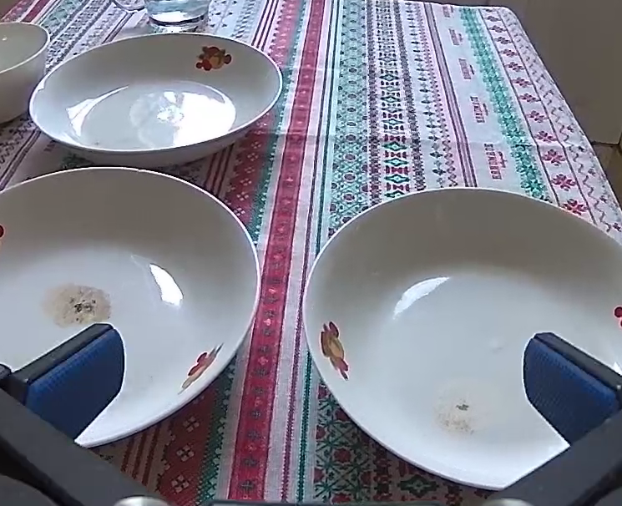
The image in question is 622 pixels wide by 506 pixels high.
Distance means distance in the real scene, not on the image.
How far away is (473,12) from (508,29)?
0.166 ft

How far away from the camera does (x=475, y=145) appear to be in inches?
16.95

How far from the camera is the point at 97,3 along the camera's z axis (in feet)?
2.01

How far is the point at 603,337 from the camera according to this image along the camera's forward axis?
29.6 centimetres

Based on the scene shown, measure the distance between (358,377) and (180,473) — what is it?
0.289ft

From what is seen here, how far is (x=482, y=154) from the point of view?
1.392 feet

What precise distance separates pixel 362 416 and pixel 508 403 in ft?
0.24

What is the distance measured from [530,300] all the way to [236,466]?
0.17 meters

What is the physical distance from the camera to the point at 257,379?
282mm

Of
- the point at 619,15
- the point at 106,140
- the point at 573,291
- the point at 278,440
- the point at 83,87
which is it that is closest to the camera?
the point at 278,440

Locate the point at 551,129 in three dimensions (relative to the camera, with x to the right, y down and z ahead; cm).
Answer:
(18.8, -9.4, 45.4)

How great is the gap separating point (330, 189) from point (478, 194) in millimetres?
97

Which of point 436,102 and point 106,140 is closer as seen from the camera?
point 106,140

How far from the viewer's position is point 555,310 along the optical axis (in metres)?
0.31

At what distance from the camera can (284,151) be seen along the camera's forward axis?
41.7 centimetres

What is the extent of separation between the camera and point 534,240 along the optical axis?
1.075 ft

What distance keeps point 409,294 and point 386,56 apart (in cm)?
29.2

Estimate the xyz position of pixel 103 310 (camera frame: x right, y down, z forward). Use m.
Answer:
(-0.104, 0.030, 0.303)

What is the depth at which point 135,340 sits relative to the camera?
29.2 cm

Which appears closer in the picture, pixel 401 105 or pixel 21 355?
pixel 21 355

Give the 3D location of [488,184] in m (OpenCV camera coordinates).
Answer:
(0.118, -0.044, 0.400)

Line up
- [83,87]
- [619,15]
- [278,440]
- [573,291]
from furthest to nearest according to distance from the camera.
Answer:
1. [619,15]
2. [83,87]
3. [573,291]
4. [278,440]

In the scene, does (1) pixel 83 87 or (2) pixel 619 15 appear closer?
(1) pixel 83 87
